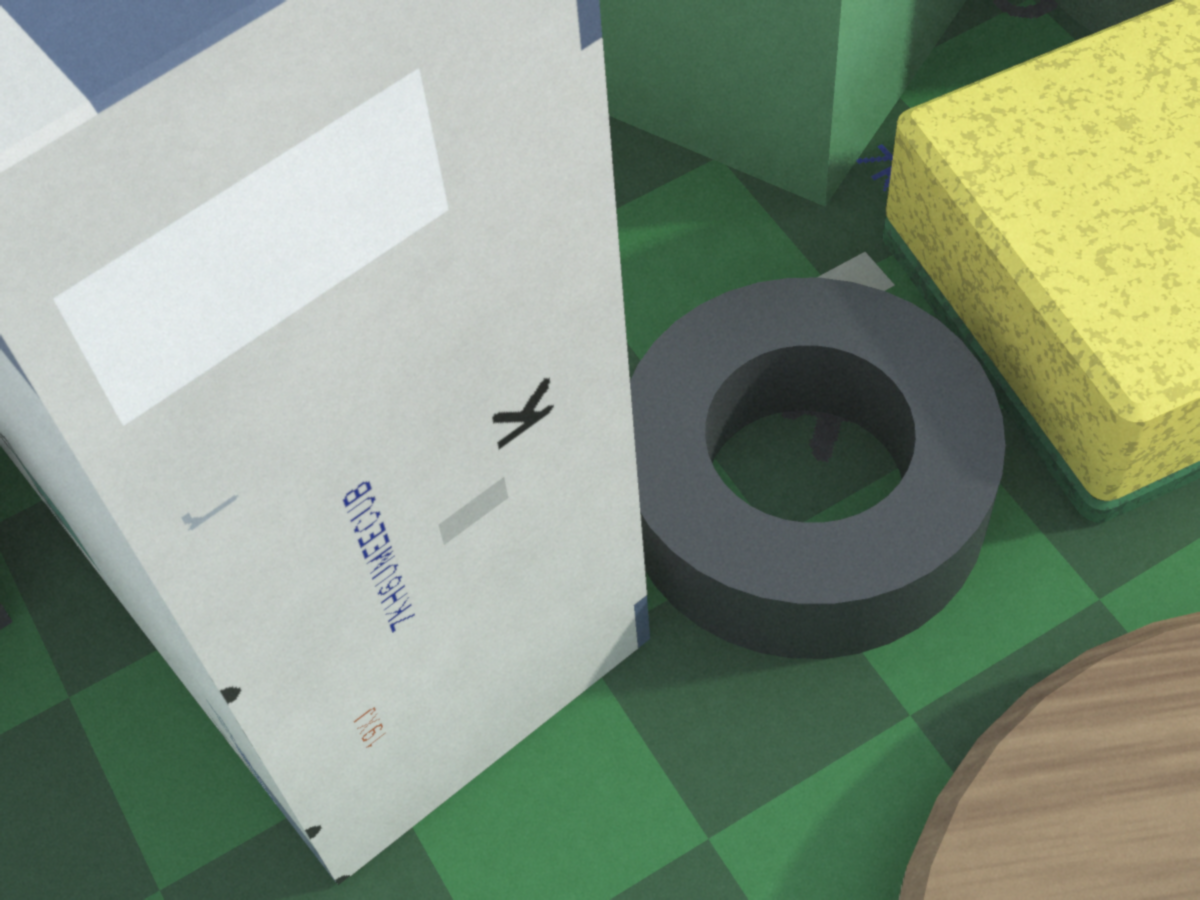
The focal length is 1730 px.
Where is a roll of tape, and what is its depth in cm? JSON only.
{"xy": [850, 378], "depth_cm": 27.7}
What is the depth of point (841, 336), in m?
0.273
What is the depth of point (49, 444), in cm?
17.0
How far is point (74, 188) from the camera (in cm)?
12.8
